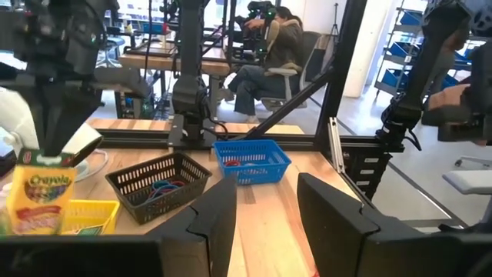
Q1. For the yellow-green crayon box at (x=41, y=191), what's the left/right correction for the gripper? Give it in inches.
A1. left 9.0

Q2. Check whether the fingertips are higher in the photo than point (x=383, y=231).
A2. yes

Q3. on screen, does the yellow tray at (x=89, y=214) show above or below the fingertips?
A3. below

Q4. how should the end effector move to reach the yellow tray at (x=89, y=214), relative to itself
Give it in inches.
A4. left 9.5, down 6.6 and forward 8.1

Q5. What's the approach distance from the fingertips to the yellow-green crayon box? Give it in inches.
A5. 5.1

